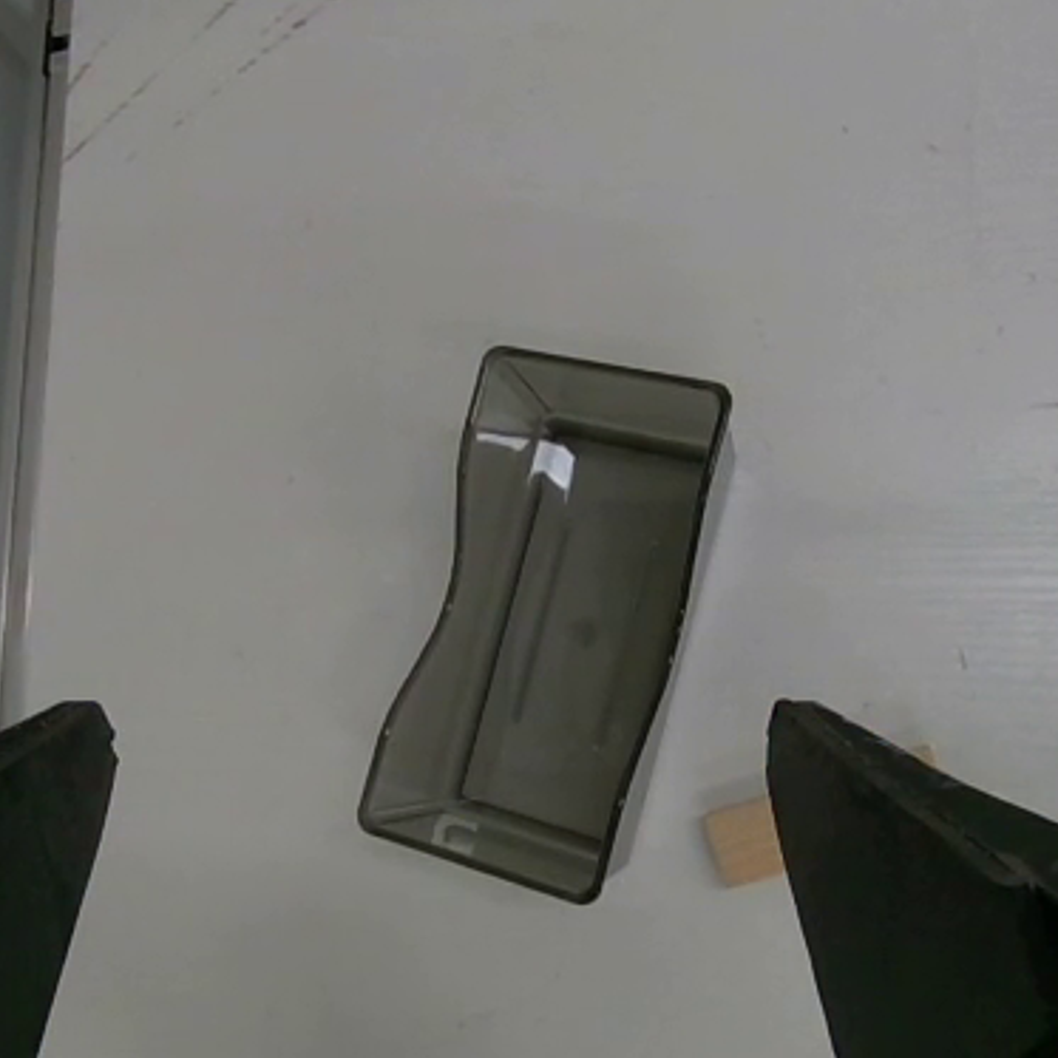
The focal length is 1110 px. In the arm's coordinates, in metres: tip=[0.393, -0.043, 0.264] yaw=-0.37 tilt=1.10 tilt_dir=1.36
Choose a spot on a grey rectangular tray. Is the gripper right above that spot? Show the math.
Grey rectangular tray: pixel (557, 616)
Going straight down, the gripper lands at: (677, 775)
Error right in the picture ~ -0.040 m
Error up in the picture ~ 0.057 m
Picture right, in the arm's axes = (cos(yaw), sin(yaw)) = (cos(-0.37), sin(-0.37)) = (0.932, -0.362)
Picture up, in the arm's axes = (-sin(yaw), cos(yaw)) = (0.362, 0.932)
Move = error right * picture right + error up * picture up = -0.040 * (0.932, -0.362) + 0.057 * (0.362, 0.932) = (-0.017, 0.068) m
Goal = tip + move = (0.393, -0.043) + (-0.017, 0.068) = (0.376, 0.025) m
Length of the move = sqrt((-0.017)**2 + 0.068**2) = 0.070 m
Lined up (within 0.02 m)? 0.070 >= 0.02, so no
